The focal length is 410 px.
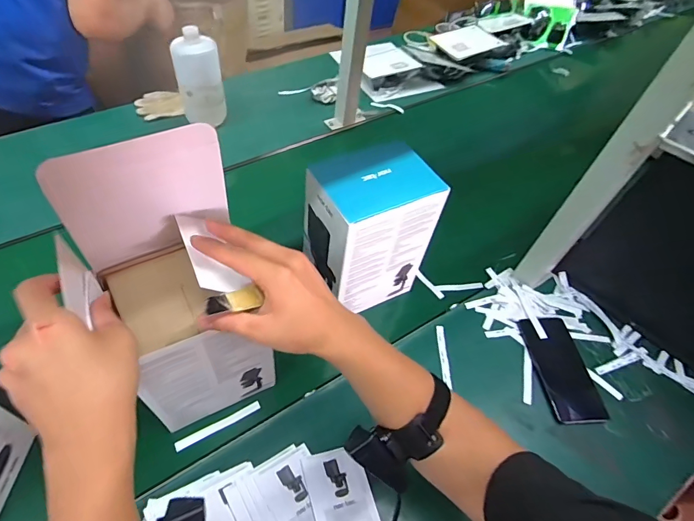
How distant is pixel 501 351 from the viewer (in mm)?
659

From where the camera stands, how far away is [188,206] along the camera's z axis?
404 mm

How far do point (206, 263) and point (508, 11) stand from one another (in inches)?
60.08

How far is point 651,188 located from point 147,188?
2.152ft

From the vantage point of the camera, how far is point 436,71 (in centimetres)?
116.0

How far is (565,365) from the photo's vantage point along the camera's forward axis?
2.128 ft

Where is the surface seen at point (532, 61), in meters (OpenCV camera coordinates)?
(0.583, -0.634, 1.356)

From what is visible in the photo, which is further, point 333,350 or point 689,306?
point 689,306

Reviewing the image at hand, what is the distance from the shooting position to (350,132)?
41.63 inches

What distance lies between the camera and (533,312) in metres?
0.70

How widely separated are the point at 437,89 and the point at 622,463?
934 mm

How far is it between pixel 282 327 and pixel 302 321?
0.02 metres

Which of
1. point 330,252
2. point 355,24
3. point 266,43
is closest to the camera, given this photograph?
point 330,252

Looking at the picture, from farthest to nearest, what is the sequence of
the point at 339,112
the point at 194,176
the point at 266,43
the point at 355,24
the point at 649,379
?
the point at 266,43
the point at 339,112
the point at 355,24
the point at 649,379
the point at 194,176

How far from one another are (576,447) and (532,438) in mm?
56

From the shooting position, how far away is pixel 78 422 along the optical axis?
267mm

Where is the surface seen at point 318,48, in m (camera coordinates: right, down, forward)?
(-0.116, -0.836, 1.604)

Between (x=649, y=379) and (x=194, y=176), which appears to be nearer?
(x=194, y=176)

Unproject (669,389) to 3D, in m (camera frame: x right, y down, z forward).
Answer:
(0.479, 0.193, 0.656)

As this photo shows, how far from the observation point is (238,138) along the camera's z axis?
1.00 metres

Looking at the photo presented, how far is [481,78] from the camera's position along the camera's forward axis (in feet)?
3.99

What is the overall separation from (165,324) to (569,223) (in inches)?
23.38
